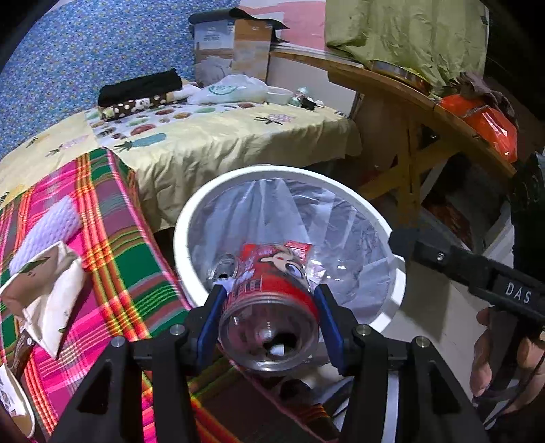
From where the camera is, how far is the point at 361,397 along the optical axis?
4.3 centimetres

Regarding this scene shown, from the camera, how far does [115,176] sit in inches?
9.09

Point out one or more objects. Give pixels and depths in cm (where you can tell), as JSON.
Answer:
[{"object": "pink-green plaid cloth", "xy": [112, 238], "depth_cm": 16.5}, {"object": "wooden table", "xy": [408, 102]}, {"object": "yellow fruit-print sheet", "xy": [211, 139], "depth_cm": 51.3}, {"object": "white trash bin", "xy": [363, 238], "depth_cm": 26.6}, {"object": "red cartoon label", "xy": [269, 289], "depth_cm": 9.4}, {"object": "crumpled paper bag", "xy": [44, 289]}]

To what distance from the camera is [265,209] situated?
0.299m

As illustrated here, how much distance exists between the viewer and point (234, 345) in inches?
3.59

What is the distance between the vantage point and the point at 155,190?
0.446 m

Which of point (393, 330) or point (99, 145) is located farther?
point (393, 330)

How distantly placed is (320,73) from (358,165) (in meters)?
0.570

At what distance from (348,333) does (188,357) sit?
63mm

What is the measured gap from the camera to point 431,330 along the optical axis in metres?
0.646

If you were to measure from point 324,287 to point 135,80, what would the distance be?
3.784 ft

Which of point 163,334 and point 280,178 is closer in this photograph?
point 163,334

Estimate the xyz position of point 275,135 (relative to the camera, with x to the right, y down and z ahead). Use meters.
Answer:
(0.020, -0.321, 0.617)

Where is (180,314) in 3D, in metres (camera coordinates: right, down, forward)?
(-0.065, 0.057, 0.136)

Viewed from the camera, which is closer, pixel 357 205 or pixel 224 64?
pixel 357 205

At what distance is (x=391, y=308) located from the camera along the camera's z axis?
15.6 cm

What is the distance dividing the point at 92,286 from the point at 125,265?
0.128 ft

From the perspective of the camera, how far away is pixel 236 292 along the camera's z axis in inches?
3.94
